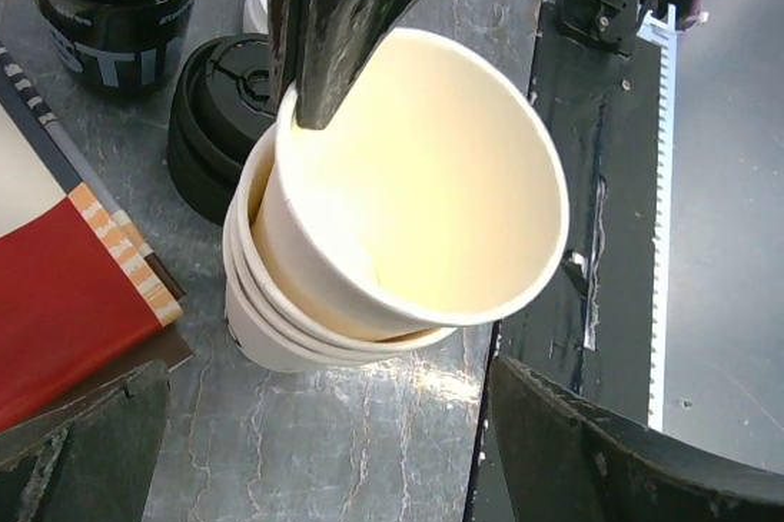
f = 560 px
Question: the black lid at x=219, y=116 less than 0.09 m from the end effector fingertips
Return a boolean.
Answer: False

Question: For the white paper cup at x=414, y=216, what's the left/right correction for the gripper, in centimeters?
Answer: Roughly 3.1 cm to the right for the white paper cup at x=414, y=216.

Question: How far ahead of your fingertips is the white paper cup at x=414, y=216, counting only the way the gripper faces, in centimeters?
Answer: The white paper cup at x=414, y=216: 7.7 cm.

